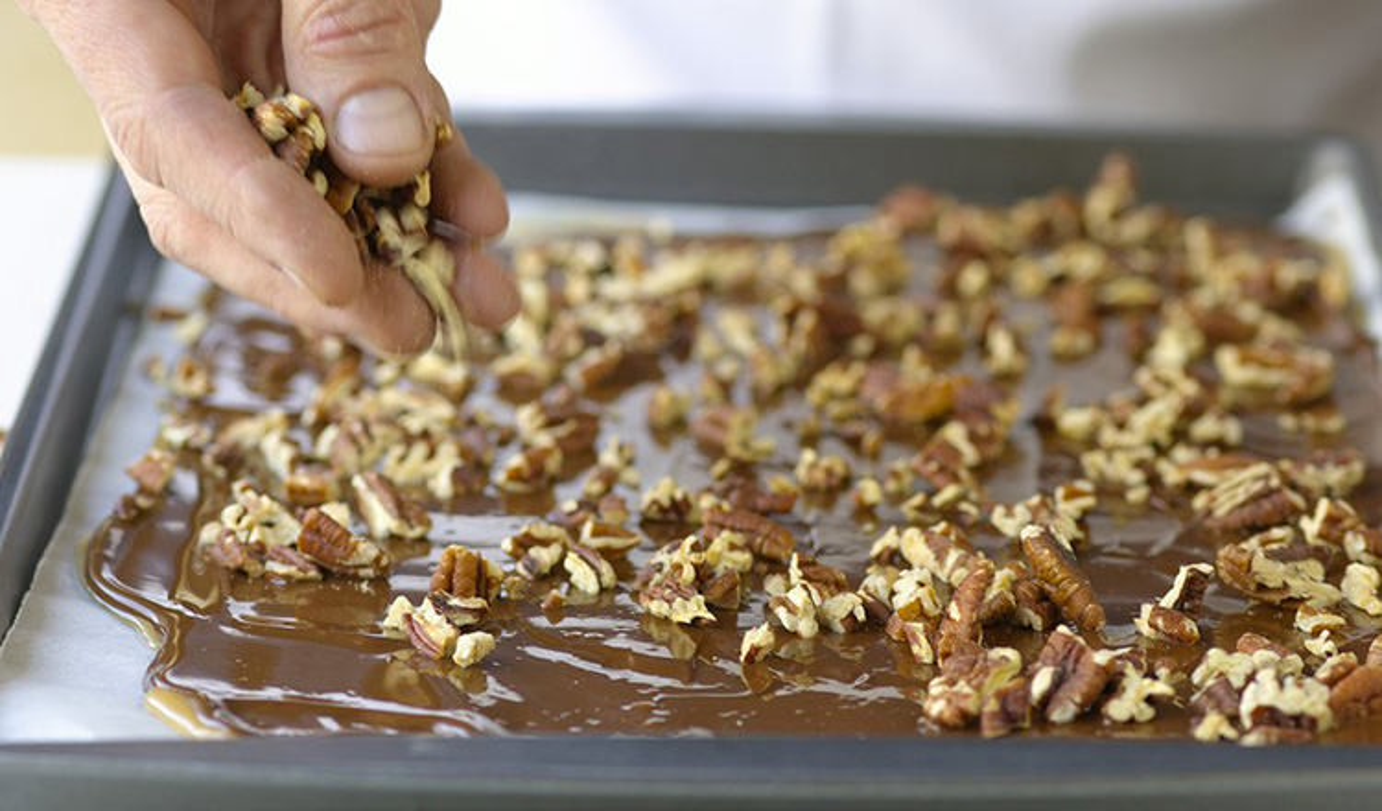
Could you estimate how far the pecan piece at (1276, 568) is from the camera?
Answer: Estimated at 427 mm.
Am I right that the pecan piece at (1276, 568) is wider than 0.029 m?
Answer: no
